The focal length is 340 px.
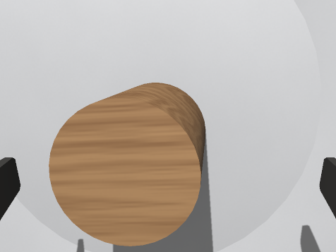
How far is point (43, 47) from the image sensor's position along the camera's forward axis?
0.149m

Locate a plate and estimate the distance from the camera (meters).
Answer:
[242, 83], 0.141 meters

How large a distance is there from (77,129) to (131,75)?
0.191 ft

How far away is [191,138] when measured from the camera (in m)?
0.092

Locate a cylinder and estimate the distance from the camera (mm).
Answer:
(131, 164), 94 mm

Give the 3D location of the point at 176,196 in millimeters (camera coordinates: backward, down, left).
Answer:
(-94, 19, -2)

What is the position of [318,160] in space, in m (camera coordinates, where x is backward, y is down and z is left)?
(-0.142, 0.015, -0.063)

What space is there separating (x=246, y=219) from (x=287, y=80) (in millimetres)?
64

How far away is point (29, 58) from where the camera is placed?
0.496ft

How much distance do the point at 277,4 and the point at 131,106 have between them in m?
0.080

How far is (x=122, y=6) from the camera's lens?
0.142 meters

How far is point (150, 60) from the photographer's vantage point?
0.474 feet

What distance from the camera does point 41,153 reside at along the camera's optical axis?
0.523 ft

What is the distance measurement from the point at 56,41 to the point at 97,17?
0.82 inches

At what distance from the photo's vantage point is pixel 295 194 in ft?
0.482

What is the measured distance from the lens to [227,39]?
139 millimetres

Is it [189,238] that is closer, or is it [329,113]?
[329,113]
